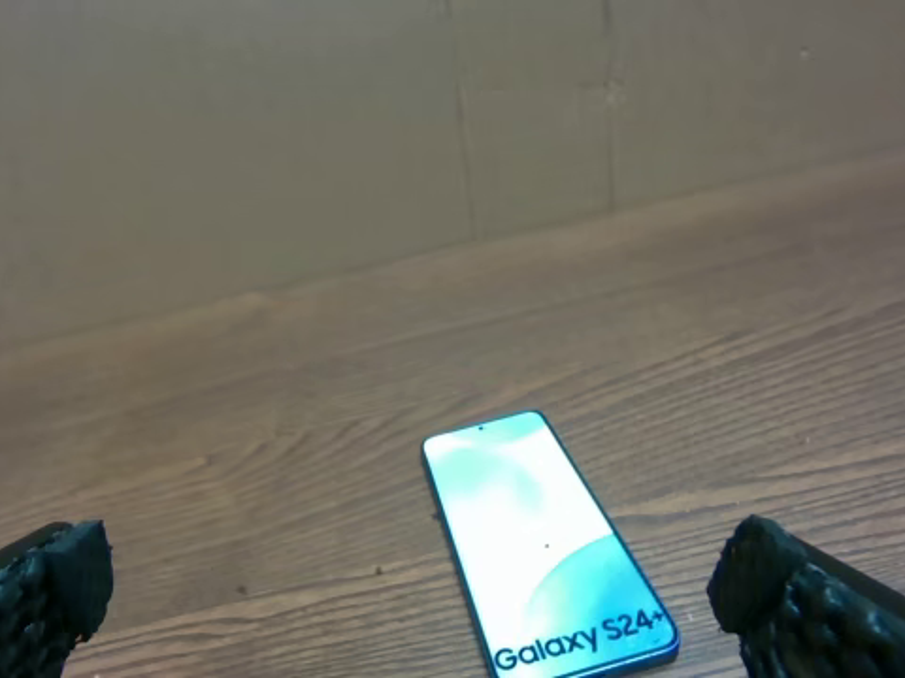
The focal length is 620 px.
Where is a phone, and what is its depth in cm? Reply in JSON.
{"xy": [570, 614], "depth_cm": 24.9}
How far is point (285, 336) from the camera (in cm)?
53.0
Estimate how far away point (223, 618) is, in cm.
29.1
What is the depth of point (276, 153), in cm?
57.0
